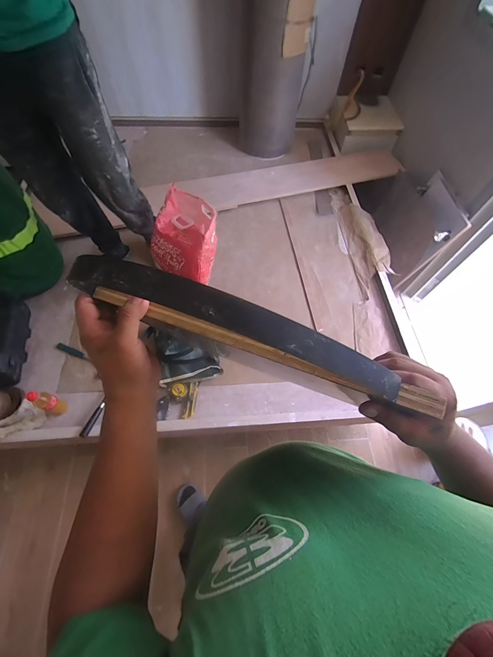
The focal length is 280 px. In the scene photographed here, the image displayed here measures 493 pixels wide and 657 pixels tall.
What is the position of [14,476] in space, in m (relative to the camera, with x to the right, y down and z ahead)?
(-0.996, 0.637, 1.200)

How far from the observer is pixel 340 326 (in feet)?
3.968

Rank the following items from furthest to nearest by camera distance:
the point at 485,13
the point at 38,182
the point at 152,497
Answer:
the point at 485,13
the point at 38,182
the point at 152,497

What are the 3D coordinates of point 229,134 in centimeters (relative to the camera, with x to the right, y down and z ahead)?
(-10.7, -123.2, 177.4)

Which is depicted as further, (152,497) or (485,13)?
(485,13)

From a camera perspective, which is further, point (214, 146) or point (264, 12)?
point (214, 146)

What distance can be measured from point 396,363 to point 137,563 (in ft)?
1.145

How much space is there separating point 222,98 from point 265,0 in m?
0.573

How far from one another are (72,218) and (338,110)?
1620 mm

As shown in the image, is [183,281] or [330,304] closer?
[183,281]

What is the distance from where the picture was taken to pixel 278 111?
1.524 metres

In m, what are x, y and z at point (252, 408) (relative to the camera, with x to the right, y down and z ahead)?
(0.024, 0.311, 1.081)

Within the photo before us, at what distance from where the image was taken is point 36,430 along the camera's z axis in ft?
3.165

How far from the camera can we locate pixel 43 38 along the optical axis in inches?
23.33

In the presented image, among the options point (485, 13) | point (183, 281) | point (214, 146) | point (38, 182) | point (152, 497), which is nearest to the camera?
point (183, 281)

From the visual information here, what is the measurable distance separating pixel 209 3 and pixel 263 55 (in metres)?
0.407

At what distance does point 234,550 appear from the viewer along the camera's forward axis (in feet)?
0.752

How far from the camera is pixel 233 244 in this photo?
4.754ft

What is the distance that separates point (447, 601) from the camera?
161 millimetres

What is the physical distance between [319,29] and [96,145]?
159.8 centimetres

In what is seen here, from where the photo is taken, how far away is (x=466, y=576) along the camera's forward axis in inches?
6.85

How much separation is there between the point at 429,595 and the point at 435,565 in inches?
0.97

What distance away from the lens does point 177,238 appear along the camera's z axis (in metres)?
0.951
